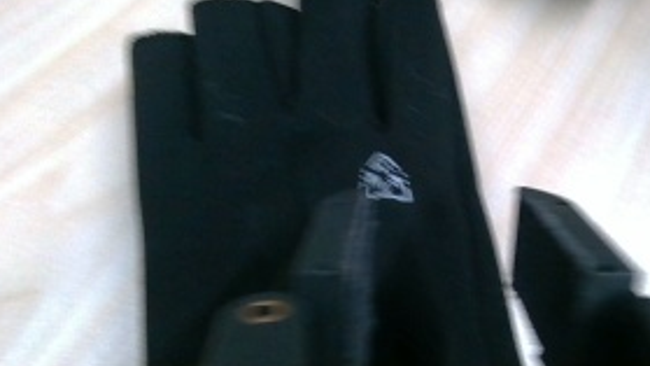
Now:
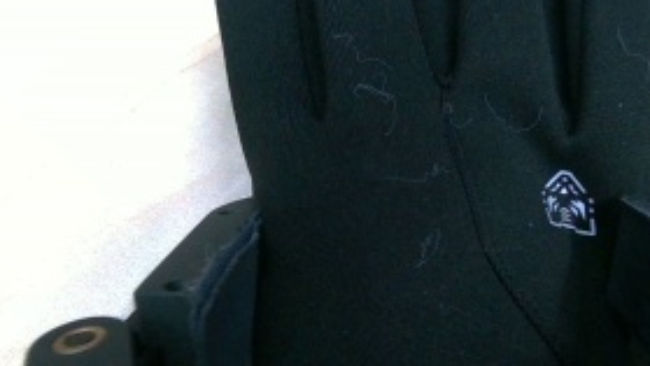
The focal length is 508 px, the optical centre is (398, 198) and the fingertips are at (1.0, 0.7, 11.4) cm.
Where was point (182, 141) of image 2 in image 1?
[85, 165]
